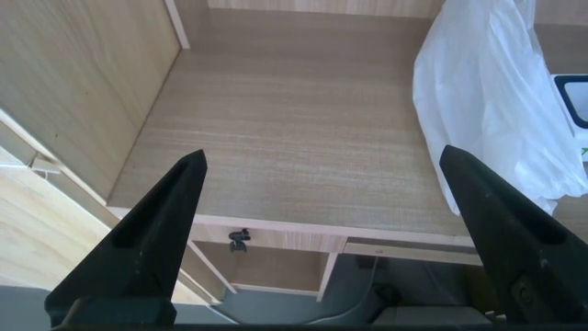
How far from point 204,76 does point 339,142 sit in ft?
0.82

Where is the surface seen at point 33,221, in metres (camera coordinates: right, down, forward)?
(-0.334, 0.064, 0.381)

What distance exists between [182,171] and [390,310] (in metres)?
0.99

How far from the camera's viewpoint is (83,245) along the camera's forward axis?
451 millimetres

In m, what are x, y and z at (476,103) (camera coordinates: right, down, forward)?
(0.208, -0.077, 0.340)

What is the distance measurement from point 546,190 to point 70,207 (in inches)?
19.85

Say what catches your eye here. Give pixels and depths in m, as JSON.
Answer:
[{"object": "shopping bag", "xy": [497, 101], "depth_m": 0.312}]

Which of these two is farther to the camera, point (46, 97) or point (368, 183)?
point (368, 183)

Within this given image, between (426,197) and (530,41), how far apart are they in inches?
7.54

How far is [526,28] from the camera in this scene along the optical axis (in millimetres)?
291

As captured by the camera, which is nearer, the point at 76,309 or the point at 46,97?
the point at 76,309

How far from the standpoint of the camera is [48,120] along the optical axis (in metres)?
0.28

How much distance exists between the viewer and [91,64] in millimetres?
324

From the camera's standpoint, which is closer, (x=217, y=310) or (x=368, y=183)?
(x=368, y=183)

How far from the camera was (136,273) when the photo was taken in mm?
74

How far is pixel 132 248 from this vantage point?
0.261 ft

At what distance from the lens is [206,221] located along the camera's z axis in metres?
0.37

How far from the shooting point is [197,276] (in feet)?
2.34
